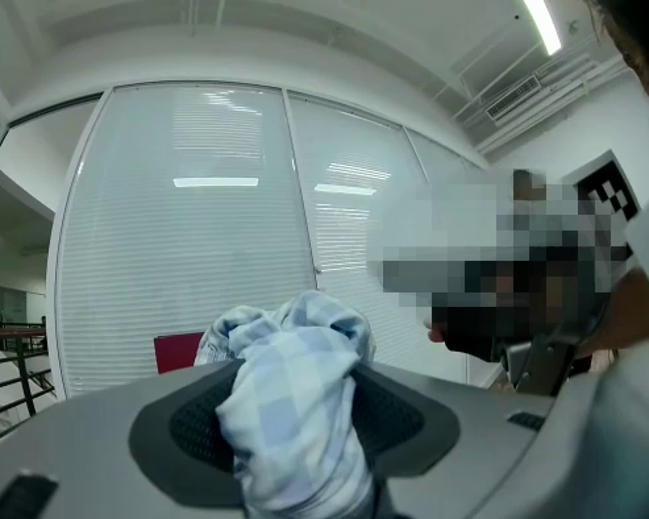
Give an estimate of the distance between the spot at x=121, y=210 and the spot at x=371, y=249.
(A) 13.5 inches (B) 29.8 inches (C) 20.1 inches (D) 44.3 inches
D
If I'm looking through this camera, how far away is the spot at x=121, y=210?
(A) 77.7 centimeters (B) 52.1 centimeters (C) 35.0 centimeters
B
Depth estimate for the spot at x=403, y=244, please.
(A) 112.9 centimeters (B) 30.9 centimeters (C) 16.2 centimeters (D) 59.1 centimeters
A
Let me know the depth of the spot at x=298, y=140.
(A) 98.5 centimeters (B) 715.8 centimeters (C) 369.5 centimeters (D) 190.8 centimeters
A
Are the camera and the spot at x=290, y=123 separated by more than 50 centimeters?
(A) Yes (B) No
A
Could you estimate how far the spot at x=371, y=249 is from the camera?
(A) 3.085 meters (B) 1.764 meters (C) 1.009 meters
C
